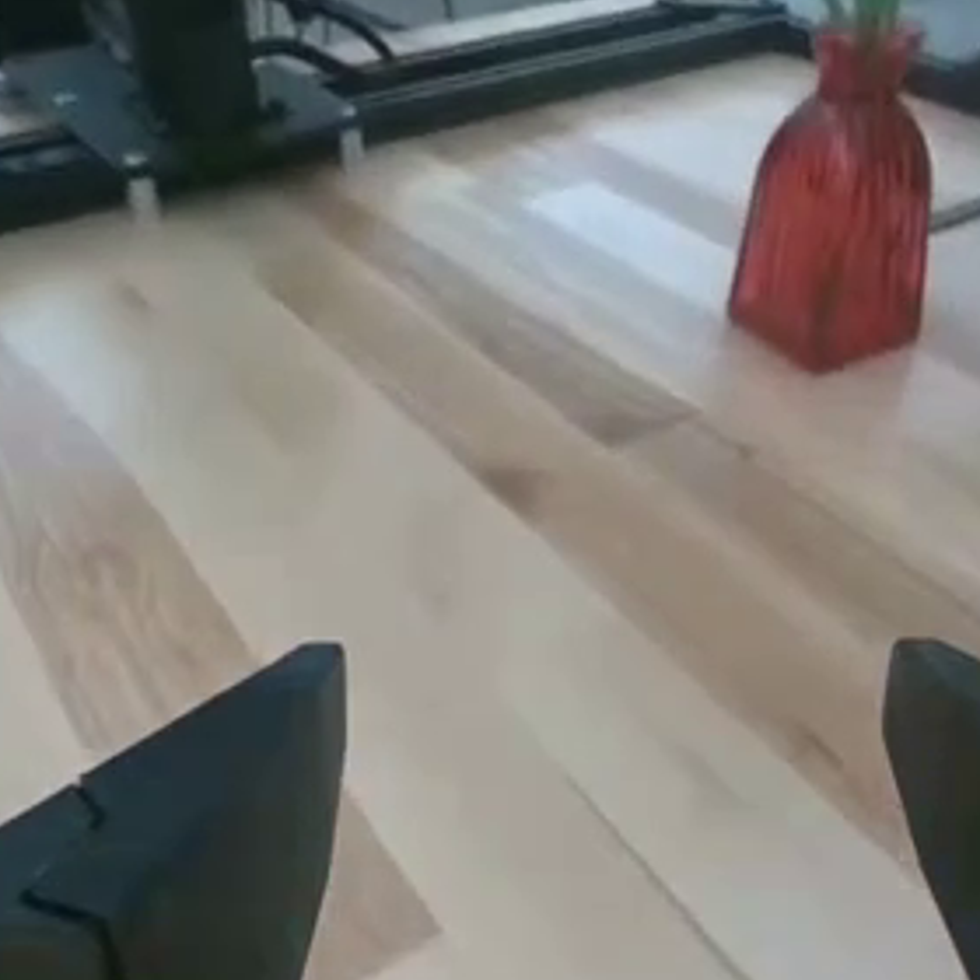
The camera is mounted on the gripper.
**Question:** The red vase — how long is it, in meters?
**Answer:** 0.110 m

**Question:** need width of the red vase
Give it in meters.
**Answer:** 0.059 m

